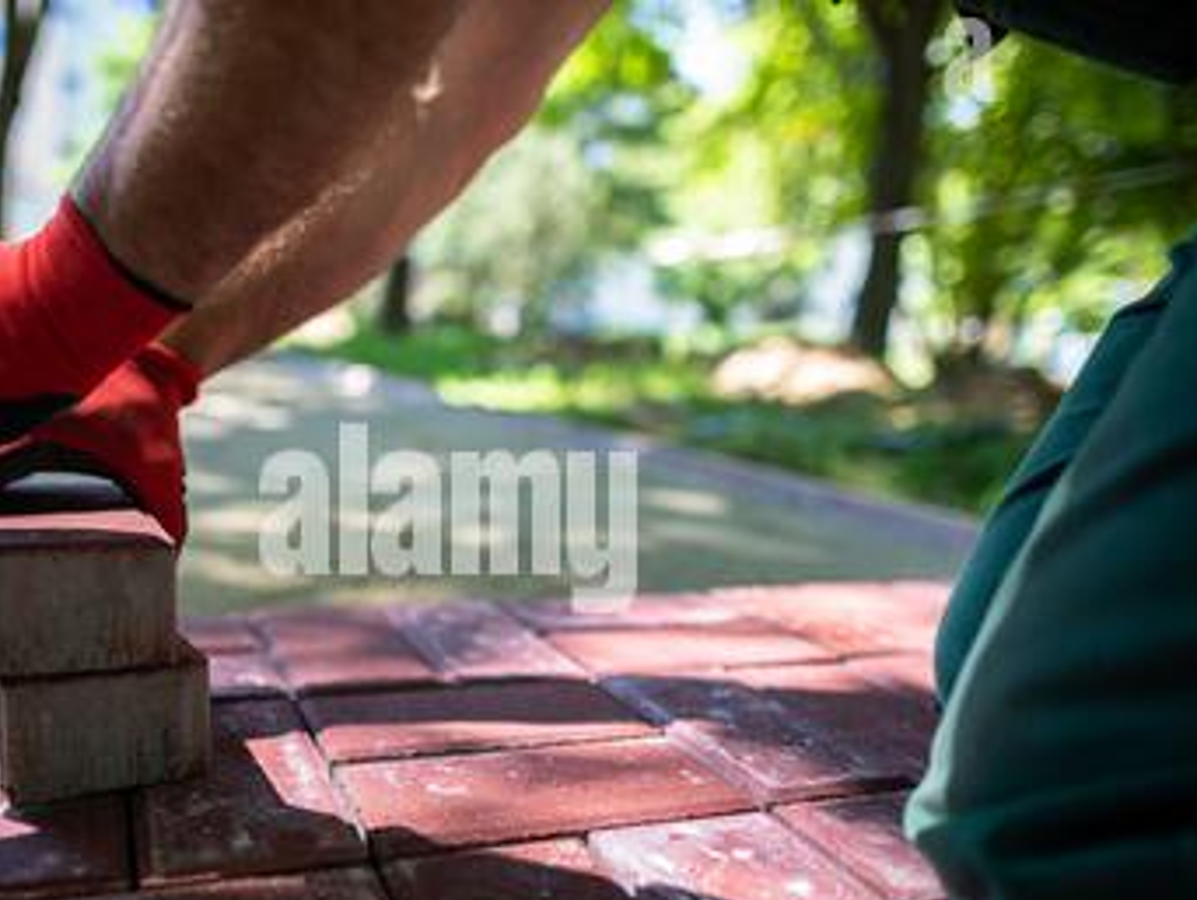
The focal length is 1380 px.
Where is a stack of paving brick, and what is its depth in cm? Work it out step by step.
Location: (78, 653)
Opposite edges: (22, 516), (127, 786)
Size in the image = sqrt((127 - 22)**2 + (786 - 516)**2) = 290 px
Actual size ~ 12.2 cm
Distance from the camera = focal length * actual size / size in the image = 1380 * 12.2 / 290 = 58.1 cm
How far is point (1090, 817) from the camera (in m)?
0.48
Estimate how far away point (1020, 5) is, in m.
0.58
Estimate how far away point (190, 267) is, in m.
0.52
